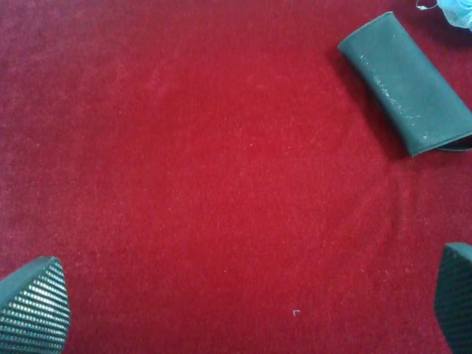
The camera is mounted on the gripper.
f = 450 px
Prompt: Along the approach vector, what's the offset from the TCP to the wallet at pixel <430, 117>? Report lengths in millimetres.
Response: Approx. 306 mm.

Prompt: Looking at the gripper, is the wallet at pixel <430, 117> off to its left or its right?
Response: My answer: right.

